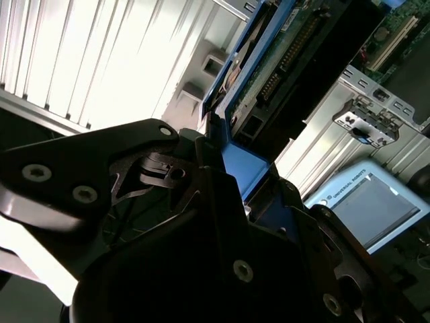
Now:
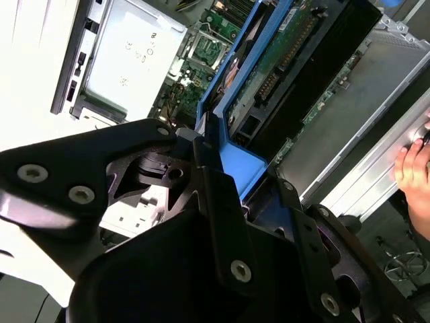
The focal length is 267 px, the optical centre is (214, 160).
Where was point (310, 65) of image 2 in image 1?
moved
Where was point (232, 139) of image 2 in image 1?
moved
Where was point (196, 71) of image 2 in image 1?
out of view
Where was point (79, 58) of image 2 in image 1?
out of view
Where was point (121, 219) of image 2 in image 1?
hidden
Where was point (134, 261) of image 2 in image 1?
on the gripper
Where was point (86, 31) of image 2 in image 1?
out of view
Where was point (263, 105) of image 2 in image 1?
moved
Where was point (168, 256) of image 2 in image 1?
on the gripper
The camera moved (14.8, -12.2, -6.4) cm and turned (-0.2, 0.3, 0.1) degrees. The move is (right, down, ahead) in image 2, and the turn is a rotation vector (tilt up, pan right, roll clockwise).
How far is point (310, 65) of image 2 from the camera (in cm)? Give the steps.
Same point in image 1: it moved, so can't triangulate
Estimated depth: about 11.8 cm
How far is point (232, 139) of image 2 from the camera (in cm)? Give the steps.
Same point in image 1: it moved, so can't triangulate
Estimated depth: about 14.0 cm
